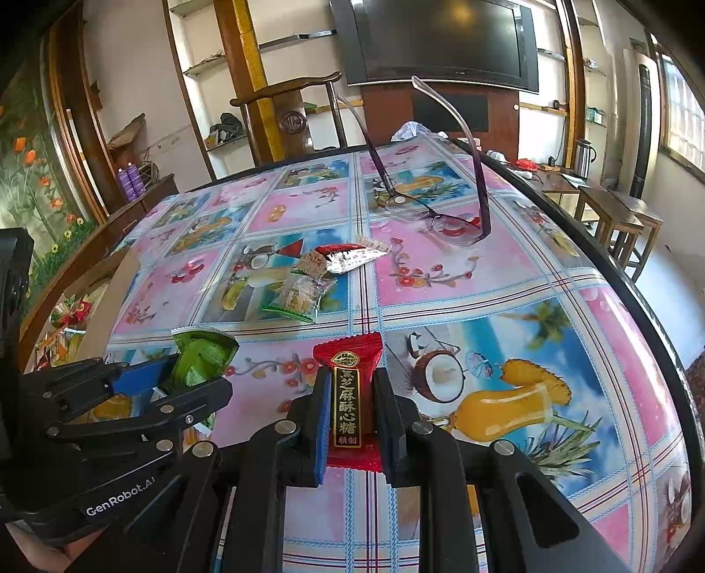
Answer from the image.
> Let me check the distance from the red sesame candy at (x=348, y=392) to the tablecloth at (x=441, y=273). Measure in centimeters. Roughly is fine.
13 centimeters
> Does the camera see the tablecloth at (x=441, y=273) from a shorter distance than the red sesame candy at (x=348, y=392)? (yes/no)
no
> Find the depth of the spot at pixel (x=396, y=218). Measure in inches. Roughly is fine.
11 inches
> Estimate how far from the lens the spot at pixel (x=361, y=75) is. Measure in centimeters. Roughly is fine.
101 centimeters
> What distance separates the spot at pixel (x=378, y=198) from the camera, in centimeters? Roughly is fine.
31 centimeters
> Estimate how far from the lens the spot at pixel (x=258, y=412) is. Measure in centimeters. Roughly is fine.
14 centimeters
